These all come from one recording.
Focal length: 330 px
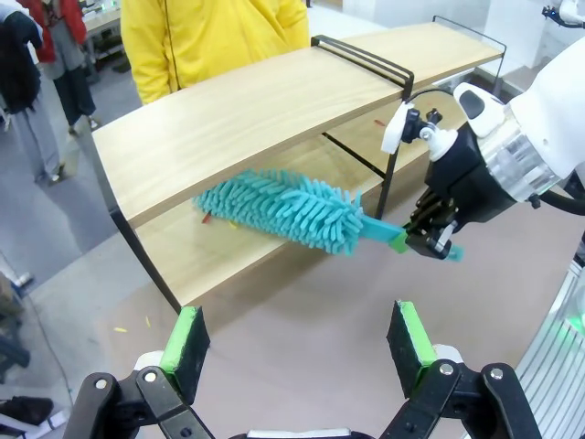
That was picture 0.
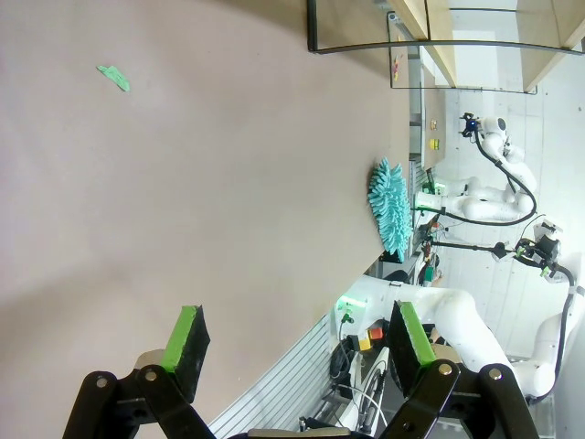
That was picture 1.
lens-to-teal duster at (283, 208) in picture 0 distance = 43.2 cm
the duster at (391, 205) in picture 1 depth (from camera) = 69.6 cm
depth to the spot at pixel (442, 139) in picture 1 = 235.2 cm
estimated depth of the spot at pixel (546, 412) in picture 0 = 52.4 cm
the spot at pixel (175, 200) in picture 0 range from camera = 30.5 cm
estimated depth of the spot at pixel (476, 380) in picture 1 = 9.0 cm
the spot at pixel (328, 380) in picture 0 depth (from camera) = 50.7 cm
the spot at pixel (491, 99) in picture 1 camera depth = 208.6 cm
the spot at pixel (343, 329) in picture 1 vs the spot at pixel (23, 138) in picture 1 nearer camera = the spot at pixel (23, 138) in picture 1
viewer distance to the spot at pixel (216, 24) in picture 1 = 26.4 cm
